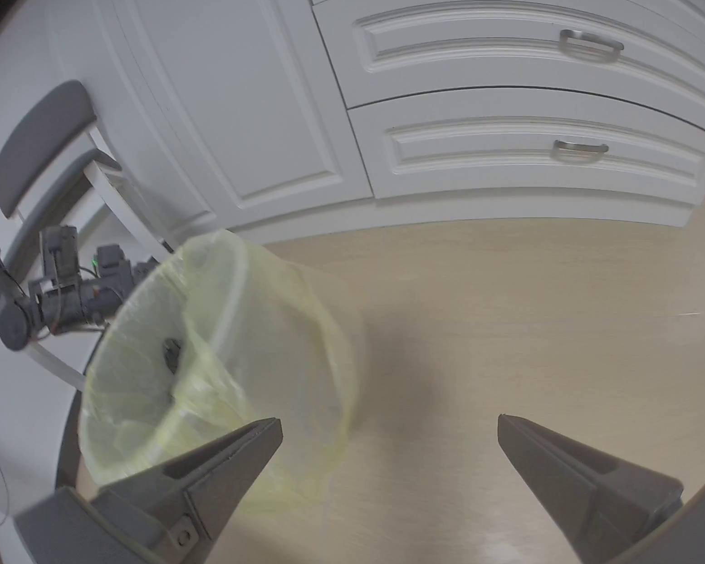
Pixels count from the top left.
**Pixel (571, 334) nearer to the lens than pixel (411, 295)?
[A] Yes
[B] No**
[A]

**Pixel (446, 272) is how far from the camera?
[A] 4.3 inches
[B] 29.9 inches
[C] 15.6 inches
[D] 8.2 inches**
[C]

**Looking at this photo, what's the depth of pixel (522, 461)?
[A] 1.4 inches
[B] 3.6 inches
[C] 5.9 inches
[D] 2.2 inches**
[D]

